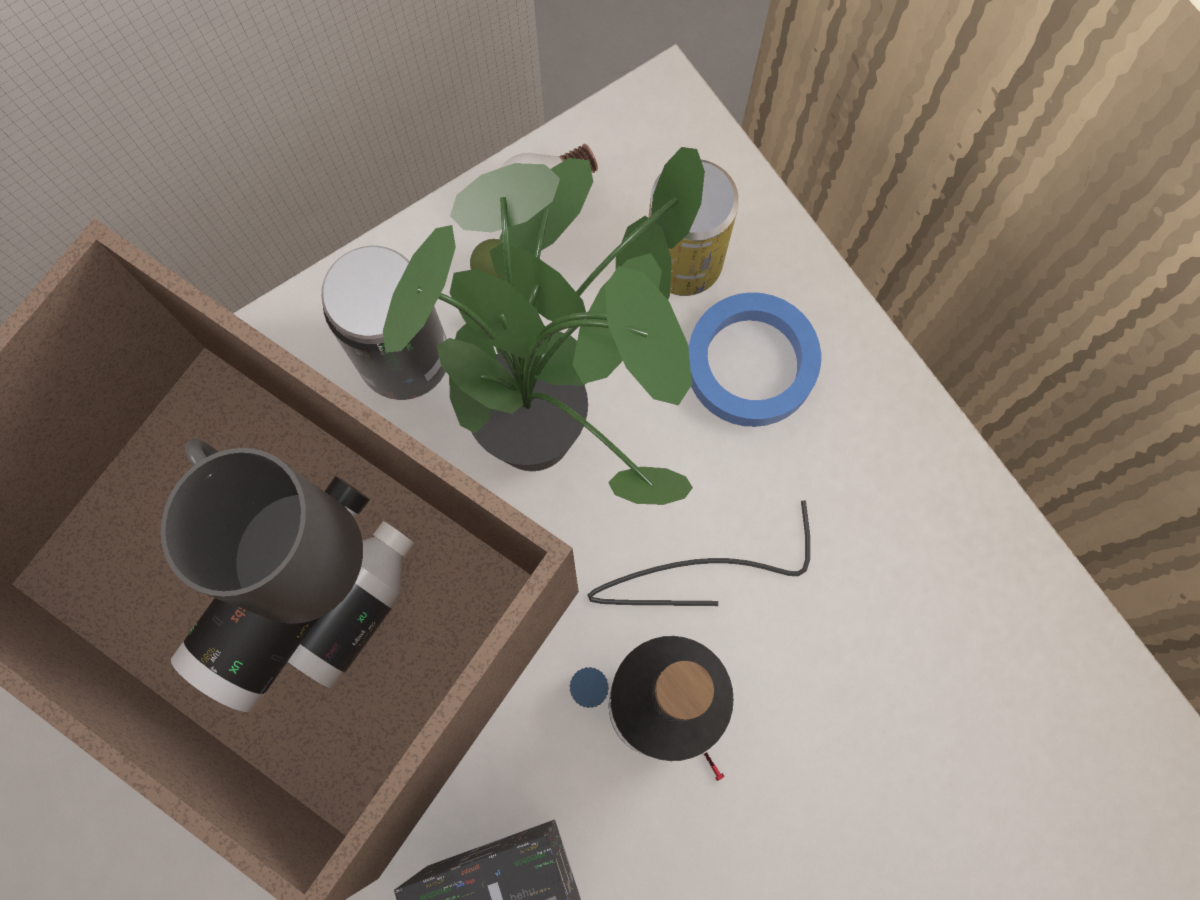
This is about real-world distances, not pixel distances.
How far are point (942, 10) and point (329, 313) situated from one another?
1.667ft

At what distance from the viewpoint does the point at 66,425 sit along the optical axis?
34.05 inches

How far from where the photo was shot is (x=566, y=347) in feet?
2.699

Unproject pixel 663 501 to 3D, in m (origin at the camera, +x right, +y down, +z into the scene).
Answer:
(0.038, 0.031, 0.717)

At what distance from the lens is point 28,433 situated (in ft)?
2.719

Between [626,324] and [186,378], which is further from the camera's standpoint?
[186,378]

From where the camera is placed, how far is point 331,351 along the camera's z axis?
38.58 inches

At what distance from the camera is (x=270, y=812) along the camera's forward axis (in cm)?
79.8

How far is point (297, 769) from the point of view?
89.7 cm

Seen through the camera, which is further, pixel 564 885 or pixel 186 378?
pixel 186 378

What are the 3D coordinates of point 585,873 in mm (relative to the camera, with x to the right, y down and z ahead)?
(-11, 316, 882)

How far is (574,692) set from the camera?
2.917ft

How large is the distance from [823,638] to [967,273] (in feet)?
1.259

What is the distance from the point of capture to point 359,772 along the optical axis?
35.31 inches

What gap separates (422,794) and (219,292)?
90.6 centimetres

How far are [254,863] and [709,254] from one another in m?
0.532

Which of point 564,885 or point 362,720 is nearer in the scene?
point 564,885

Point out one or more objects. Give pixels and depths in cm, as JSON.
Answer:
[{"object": "jar", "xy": [363, 318], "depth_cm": 82.8}]
